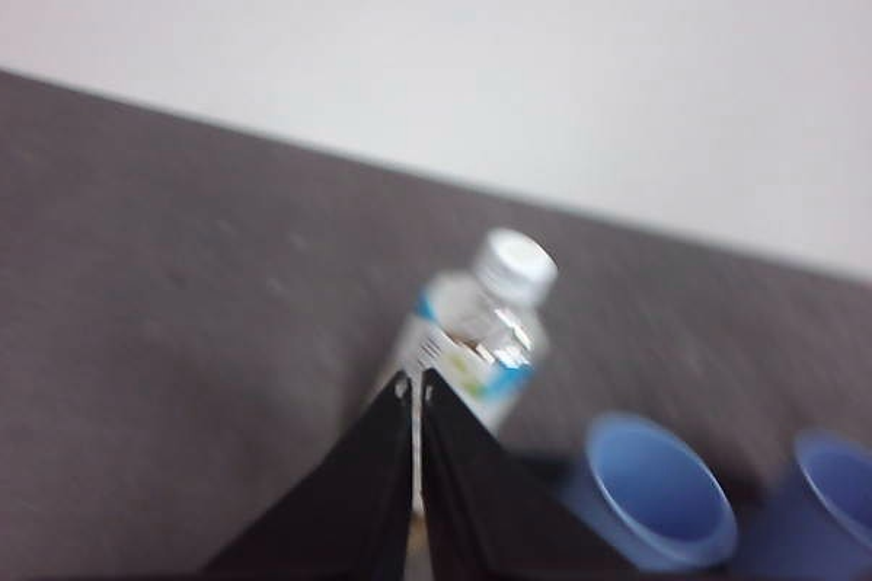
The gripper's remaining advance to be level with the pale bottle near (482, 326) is 17 cm.
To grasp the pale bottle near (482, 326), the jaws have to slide right.
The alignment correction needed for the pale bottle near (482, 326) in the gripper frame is 3 cm to the right and 8 cm down.
